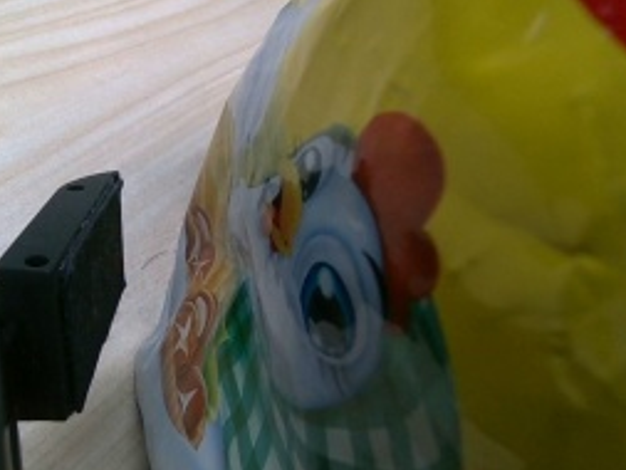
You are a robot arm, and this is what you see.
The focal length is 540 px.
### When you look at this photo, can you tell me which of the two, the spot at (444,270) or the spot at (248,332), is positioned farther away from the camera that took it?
the spot at (248,332)

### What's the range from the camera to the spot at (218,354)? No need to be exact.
8cm

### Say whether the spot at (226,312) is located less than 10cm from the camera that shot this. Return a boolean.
true

